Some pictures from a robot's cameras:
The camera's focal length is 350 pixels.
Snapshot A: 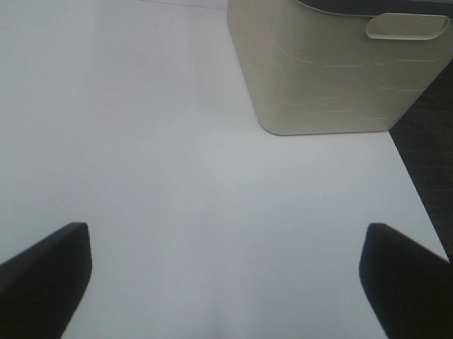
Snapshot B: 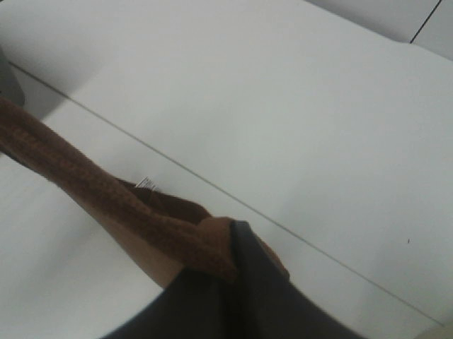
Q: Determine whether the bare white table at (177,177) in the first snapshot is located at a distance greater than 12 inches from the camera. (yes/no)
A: yes
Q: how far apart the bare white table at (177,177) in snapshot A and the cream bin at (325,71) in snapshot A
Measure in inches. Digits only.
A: 8.4
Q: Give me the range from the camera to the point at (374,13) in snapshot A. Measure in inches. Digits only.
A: 13.7
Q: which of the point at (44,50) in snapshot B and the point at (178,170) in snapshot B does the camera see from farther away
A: point at (44,50) in snapshot B
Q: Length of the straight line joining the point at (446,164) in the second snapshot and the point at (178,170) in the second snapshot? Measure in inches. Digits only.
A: 18.5
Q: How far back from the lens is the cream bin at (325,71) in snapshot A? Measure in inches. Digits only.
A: 16.0
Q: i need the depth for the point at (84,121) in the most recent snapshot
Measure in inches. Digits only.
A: 23.6
